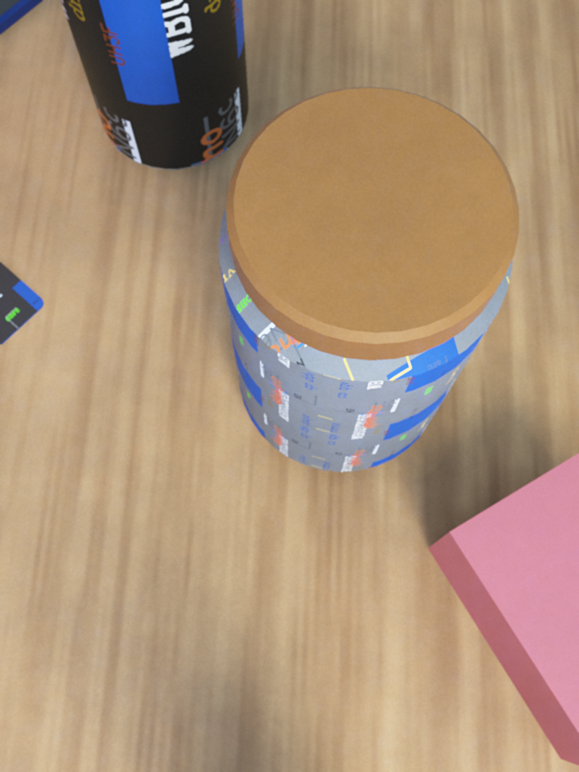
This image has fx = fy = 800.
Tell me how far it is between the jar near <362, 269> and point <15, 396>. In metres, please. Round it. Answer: about 0.18 meters
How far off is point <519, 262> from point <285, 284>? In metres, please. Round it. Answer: about 0.18 meters
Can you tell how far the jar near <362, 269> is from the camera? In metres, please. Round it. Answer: about 0.19 meters
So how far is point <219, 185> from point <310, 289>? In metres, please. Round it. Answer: about 0.18 meters
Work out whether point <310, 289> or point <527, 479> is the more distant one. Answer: point <527, 479>
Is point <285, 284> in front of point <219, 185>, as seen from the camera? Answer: yes
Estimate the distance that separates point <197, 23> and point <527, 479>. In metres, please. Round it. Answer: about 0.21 meters
